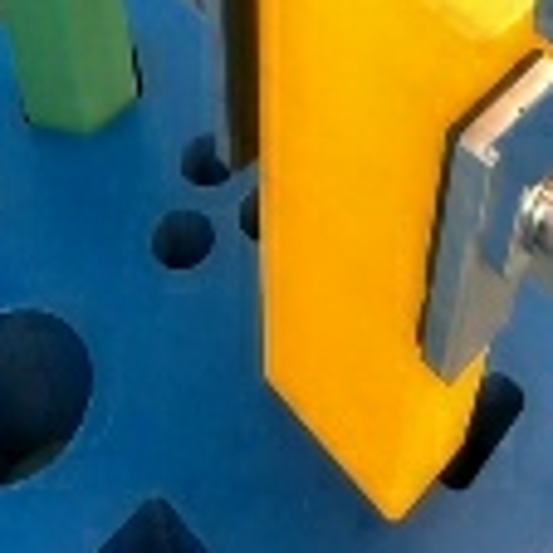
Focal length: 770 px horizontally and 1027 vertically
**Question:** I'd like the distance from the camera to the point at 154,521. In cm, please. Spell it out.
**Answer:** Nineteen centimetres.

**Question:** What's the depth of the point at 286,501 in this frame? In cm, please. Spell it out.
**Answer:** Eighteen centimetres.

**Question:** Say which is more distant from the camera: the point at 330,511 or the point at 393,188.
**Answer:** The point at 330,511.

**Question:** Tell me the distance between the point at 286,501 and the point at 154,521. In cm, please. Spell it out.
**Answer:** Three centimetres.

